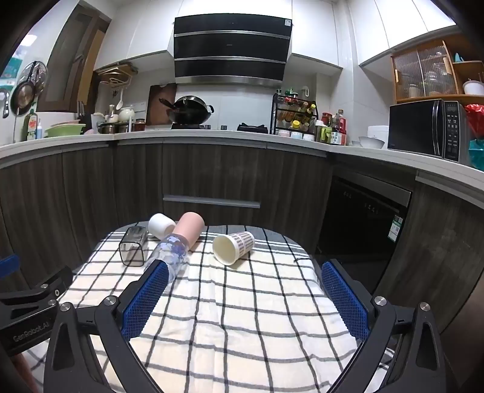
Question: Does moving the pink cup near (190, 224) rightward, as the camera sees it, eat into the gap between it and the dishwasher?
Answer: yes

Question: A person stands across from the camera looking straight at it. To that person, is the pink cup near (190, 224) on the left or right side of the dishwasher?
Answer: right

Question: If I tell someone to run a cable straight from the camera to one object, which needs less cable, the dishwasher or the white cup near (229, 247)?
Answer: the white cup

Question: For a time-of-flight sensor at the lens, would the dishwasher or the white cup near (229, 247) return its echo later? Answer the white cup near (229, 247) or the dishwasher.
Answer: the dishwasher

